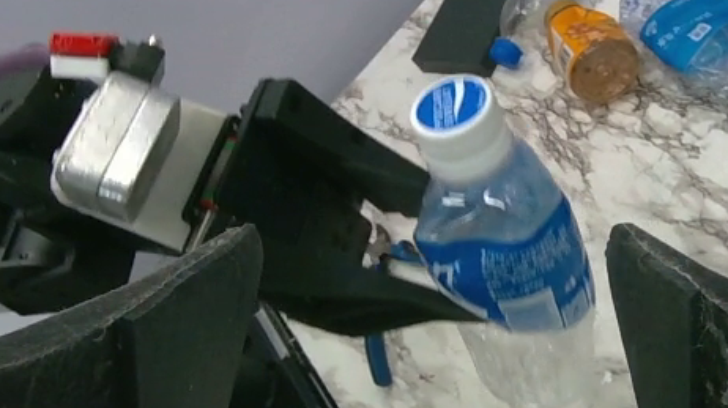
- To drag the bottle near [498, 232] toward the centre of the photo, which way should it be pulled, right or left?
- left
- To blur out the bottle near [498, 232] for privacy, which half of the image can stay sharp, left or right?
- left
